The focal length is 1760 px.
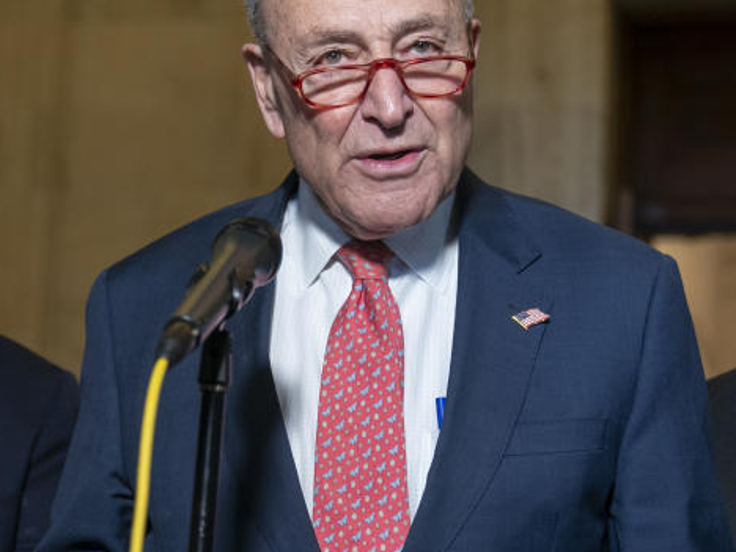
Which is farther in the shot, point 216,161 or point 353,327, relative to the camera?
point 216,161

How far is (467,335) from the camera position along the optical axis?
2.28 meters

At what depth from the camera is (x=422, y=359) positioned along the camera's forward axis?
91.5 inches

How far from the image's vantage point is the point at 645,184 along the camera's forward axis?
9047 millimetres

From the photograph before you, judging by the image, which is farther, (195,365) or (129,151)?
(129,151)

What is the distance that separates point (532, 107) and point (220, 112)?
1.47 metres

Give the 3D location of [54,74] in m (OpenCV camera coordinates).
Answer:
(-1.49, -0.96, 8.34)

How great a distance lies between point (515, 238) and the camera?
2392 mm

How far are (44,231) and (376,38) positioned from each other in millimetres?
6180

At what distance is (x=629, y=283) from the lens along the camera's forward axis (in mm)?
2301

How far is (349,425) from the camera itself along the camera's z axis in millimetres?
2254

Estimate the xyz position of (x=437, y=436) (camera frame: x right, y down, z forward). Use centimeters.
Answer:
(9, 20, 223)

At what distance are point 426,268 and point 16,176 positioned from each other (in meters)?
6.16

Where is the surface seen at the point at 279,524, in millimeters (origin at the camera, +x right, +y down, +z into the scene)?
(-110, 308, 2172)

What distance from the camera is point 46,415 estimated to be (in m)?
3.17

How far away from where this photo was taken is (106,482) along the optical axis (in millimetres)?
2318

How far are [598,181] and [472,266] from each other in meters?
5.89

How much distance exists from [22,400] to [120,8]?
552 centimetres

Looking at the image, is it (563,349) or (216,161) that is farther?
(216,161)

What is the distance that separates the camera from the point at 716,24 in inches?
355

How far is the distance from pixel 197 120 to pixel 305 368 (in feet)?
19.9
